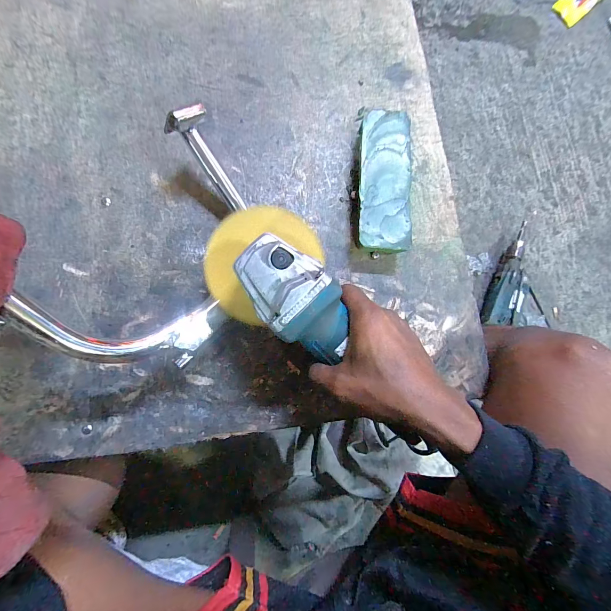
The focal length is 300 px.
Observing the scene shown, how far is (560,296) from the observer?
0.896 meters

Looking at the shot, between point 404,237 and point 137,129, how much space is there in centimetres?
36.0

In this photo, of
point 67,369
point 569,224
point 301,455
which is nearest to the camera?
point 67,369

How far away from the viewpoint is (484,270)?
87.5 centimetres

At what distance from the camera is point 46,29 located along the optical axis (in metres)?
0.397

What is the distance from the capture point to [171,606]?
29.4 cm

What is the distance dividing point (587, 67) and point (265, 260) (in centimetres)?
153.5

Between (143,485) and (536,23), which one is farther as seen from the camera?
(536,23)

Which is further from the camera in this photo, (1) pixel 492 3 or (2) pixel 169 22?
(1) pixel 492 3

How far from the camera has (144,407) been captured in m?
0.341

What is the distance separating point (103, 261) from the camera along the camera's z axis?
1.165ft

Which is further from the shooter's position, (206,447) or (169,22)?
(206,447)

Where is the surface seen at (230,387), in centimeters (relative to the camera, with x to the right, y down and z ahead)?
(-8.7, 9.4, 34.8)

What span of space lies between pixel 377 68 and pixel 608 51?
4.438 feet

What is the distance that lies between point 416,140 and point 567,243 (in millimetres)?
824

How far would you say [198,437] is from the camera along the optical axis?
0.340 meters

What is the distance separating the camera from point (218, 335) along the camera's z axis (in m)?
0.352

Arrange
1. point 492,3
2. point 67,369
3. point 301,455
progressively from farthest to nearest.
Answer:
point 492,3
point 301,455
point 67,369

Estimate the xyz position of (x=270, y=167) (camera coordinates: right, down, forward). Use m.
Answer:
(-0.045, -0.177, 0.387)

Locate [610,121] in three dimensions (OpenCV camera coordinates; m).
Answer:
(1.052, -0.633, 1.041)

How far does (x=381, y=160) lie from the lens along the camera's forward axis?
369mm

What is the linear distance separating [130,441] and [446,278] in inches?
16.68

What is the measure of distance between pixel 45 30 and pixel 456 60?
1.140m
